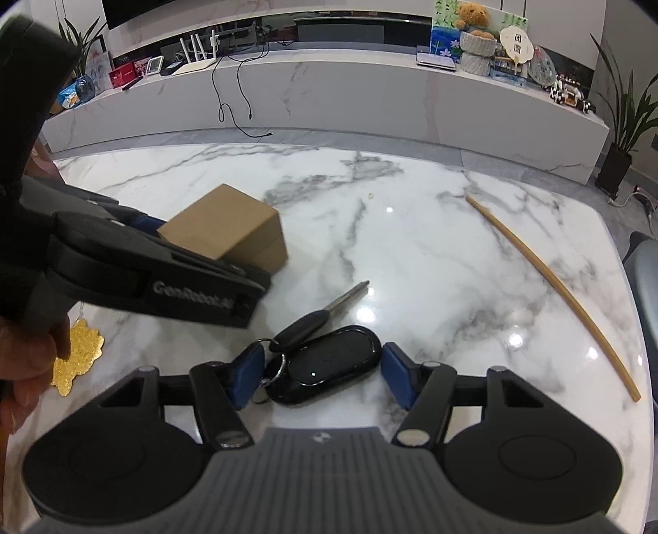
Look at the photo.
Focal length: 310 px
**How long is the black key fob located at column 333, row 364 at its longest point?**
6.3 centimeters

**Give an estimate of the distance between the black key fob located at column 333, row 364 and the low marble counter located at column 329, row 95.**
113.7 centimeters

**From this vantage point, how far off is the metal key located at column 329, row 310?**
18.2 centimeters

**Depth-wise, the long thin wooden stick located at column 556, row 283 or the low marble counter located at column 329, row 95: which comes first?**
The long thin wooden stick

